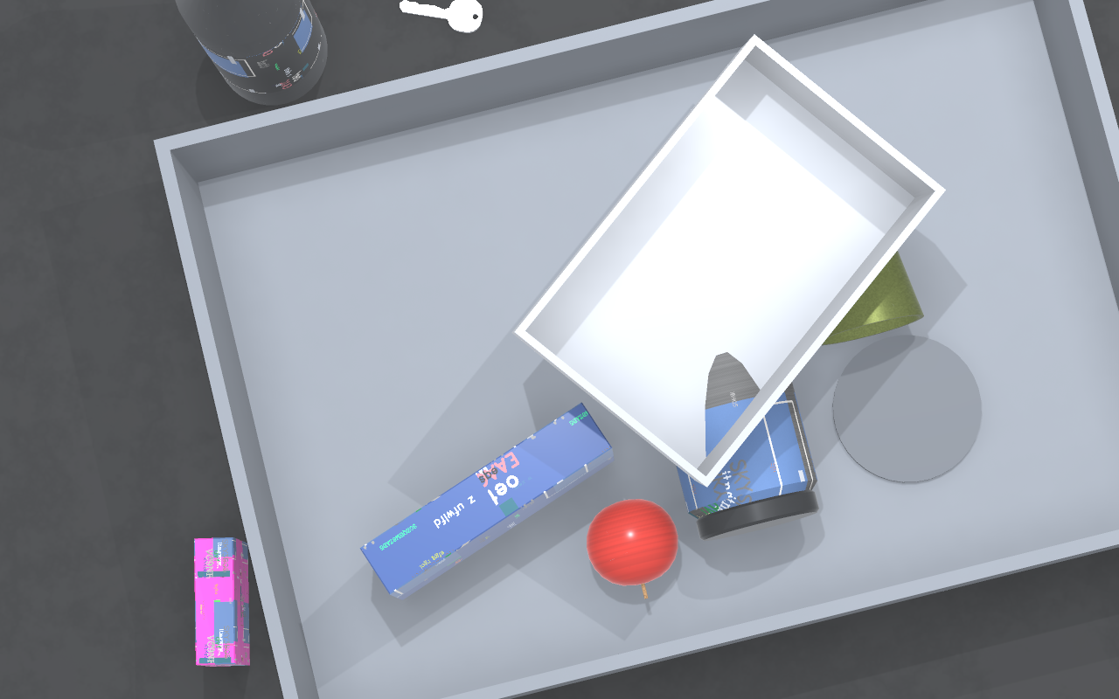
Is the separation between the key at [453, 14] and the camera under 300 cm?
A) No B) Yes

B)

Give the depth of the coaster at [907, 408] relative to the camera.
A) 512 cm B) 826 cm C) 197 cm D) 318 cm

C)

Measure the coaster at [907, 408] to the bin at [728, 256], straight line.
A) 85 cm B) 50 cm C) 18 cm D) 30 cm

C)

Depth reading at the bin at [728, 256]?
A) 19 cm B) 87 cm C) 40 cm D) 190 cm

D)

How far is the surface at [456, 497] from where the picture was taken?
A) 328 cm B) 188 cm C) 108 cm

B)

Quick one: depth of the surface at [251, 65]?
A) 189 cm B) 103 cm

A)

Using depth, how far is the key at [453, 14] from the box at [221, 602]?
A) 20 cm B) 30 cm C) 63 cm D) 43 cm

D)

